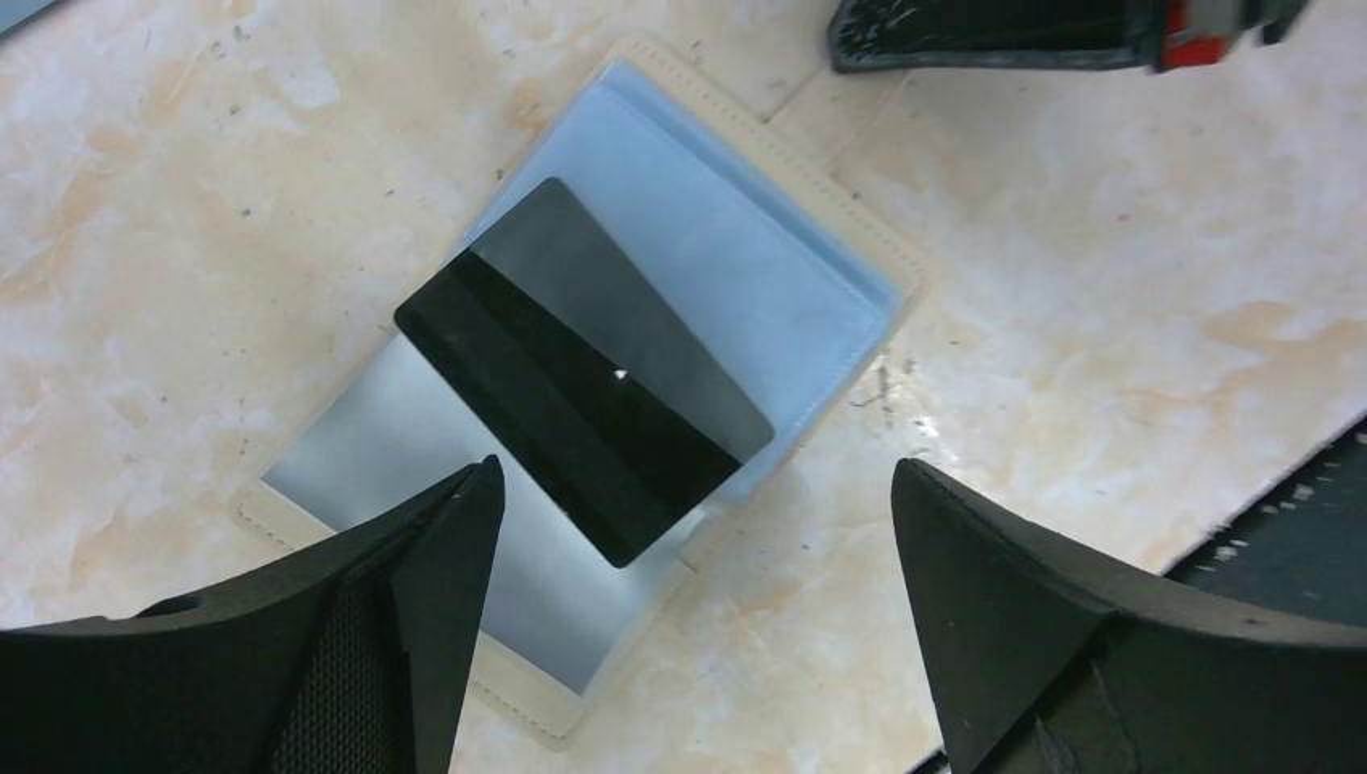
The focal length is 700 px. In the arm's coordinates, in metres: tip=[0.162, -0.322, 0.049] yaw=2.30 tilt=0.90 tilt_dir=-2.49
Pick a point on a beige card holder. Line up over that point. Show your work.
Beige card holder: pixel (544, 708)
Spot straight below the gripper: (683, 465)
Offset right in the image: about -0.036 m
Offset up in the image: about -0.066 m
Image right, in the arm's axes = (cos(yaw), sin(yaw)) = (cos(2.30), sin(2.30)) = (-0.666, 0.746)
Image up, in the arm's axes = (-sin(yaw), cos(yaw)) = (-0.746, -0.666)
Move = offset right * image right + offset up * image up = -0.036 * (-0.666, 0.746) + (-0.066) * (-0.746, -0.666) = (0.073, 0.017) m
Target = tip + move = (0.162, -0.322) + (0.073, 0.017) = (0.235, -0.305) m
Length of the move = sqrt(0.073^2 + 0.017^2) = 0.075 m
Lined up already (within 0.02 m)? 0.075 >= 0.02, so no
